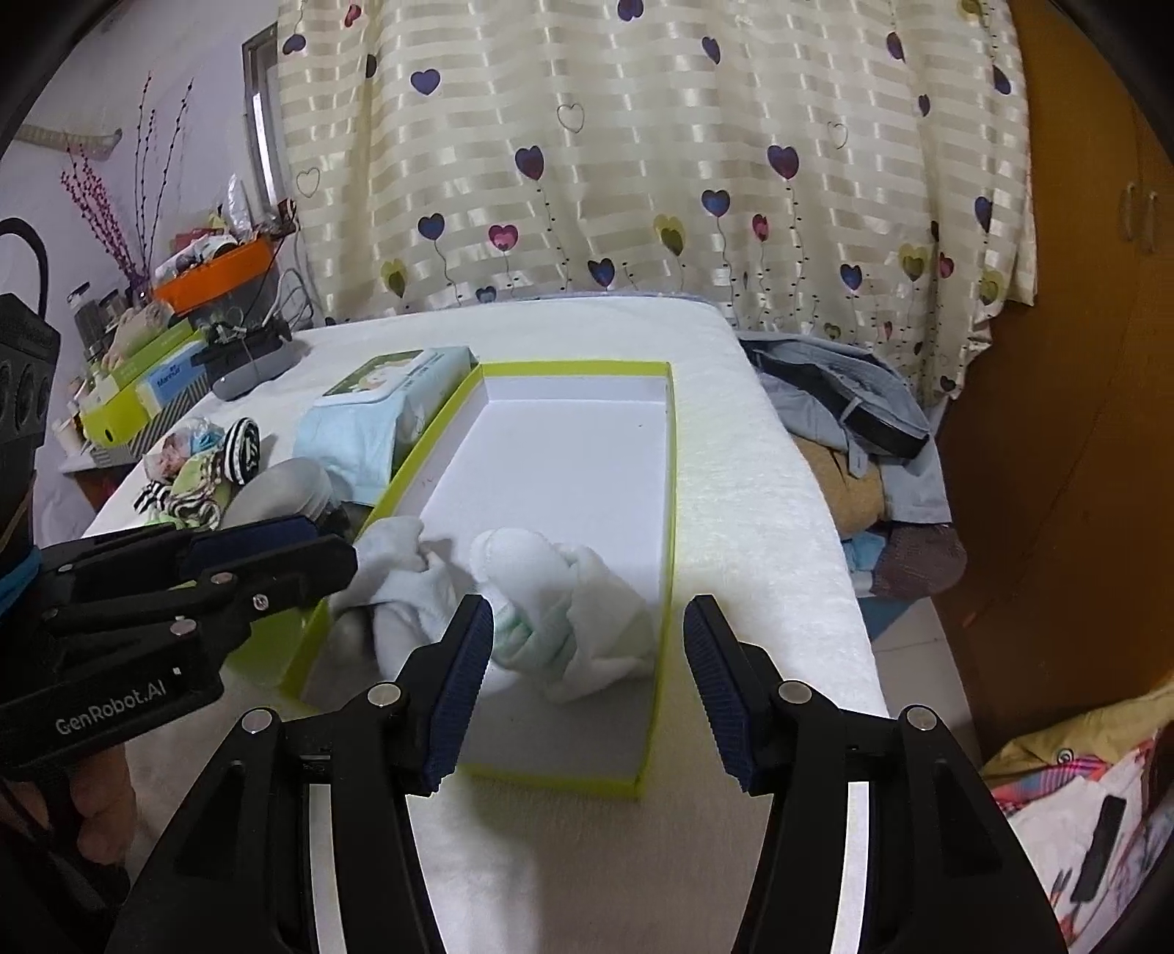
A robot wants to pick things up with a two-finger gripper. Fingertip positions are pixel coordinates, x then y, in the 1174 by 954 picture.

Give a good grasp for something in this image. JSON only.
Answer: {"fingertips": [[554, 751], [560, 826]]}

